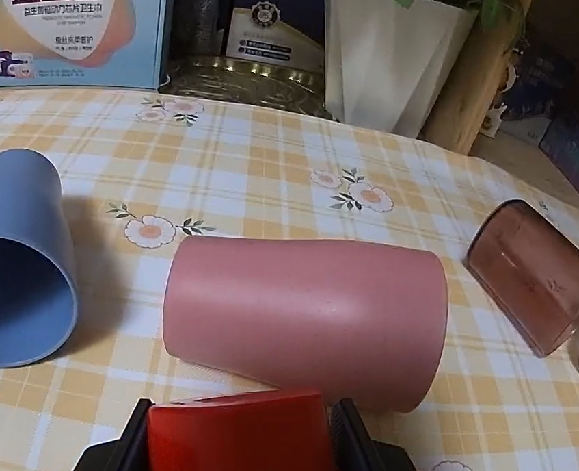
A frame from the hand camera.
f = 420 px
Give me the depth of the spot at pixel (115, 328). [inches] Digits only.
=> 7.2
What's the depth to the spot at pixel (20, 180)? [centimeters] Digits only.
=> 16.2
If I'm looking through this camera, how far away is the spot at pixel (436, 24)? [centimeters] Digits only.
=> 36.6
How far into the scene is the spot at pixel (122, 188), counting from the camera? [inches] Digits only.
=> 10.6
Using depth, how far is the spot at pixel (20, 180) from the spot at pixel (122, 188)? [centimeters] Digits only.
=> 10.6
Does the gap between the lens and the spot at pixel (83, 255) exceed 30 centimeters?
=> No.
